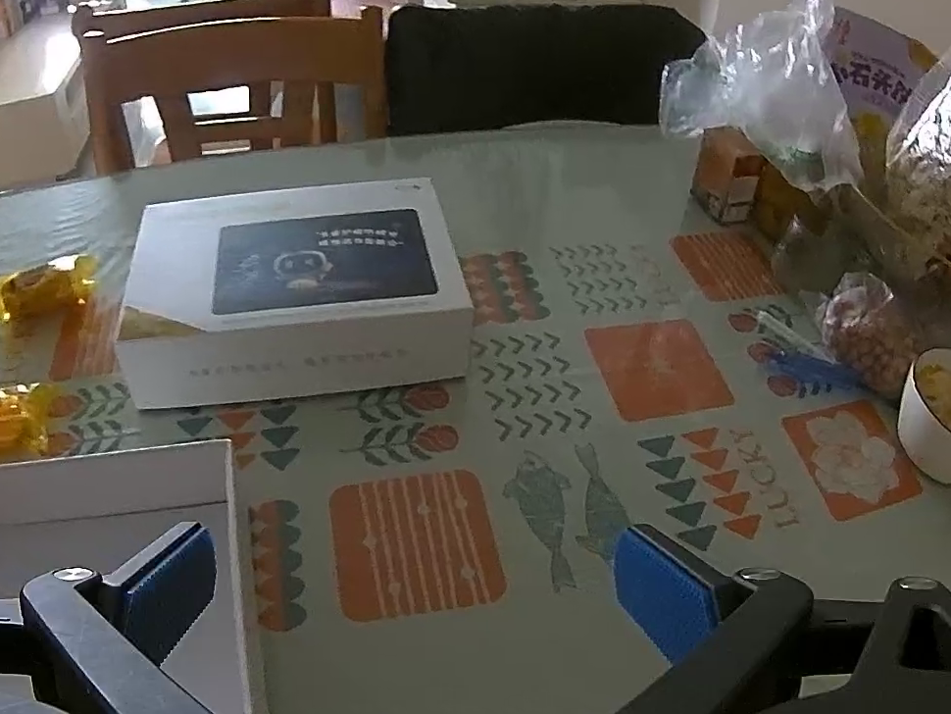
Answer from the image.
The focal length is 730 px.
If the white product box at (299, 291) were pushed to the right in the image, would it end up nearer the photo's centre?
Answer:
yes
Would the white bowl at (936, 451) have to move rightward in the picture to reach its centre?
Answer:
no
